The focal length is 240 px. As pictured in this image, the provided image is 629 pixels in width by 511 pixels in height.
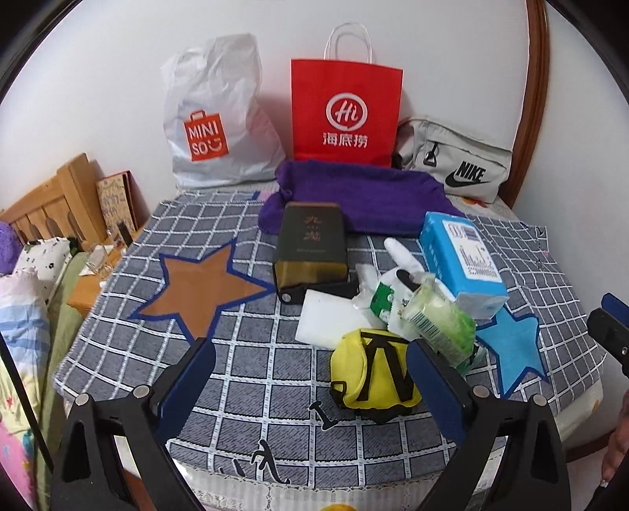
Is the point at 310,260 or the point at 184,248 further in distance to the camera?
the point at 184,248

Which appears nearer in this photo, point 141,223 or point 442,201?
point 442,201

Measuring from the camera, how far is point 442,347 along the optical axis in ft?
0.59

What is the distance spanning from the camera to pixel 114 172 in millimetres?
567

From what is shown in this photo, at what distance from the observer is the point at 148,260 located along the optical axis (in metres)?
0.31

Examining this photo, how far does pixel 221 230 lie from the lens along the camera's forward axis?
37.5 centimetres

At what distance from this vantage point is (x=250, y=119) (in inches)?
14.39

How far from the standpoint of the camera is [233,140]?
383 mm

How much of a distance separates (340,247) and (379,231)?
13.1 cm

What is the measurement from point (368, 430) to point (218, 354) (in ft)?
0.55

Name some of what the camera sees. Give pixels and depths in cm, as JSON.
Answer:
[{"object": "white glove", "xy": [404, 256], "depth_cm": 26.1}, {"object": "blue tissue pack", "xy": [460, 256], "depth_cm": 26.6}, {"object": "red paper bag", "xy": [346, 113], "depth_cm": 41.6}, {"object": "purple towel", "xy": [362, 196], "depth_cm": 45.4}, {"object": "white plastic bag", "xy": [212, 118], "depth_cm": 34.2}, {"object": "green tissue pack", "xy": [440, 322], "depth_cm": 18.0}]

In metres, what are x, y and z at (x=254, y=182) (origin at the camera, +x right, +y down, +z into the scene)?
(-0.122, -0.196, 0.489)

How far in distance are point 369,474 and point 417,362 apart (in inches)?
5.67

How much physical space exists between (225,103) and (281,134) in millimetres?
220

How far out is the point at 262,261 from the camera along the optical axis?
1.052 feet

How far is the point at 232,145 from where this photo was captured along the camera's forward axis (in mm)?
390

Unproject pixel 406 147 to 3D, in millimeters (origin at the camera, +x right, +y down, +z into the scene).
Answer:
(227, -298, 486)

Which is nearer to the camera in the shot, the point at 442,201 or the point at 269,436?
the point at 269,436
